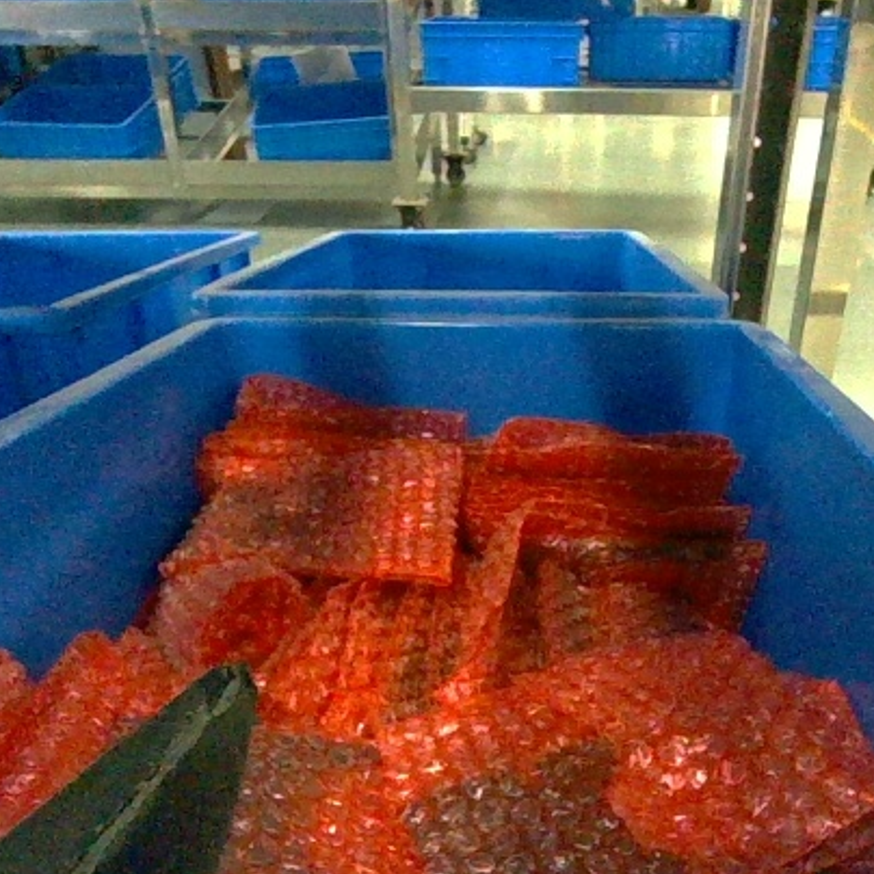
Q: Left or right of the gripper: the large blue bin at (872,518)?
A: Right
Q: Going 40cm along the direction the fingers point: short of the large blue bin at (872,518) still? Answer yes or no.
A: No
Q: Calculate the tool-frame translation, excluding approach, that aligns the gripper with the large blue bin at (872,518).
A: Right by 11.2cm, down by 9.0cm
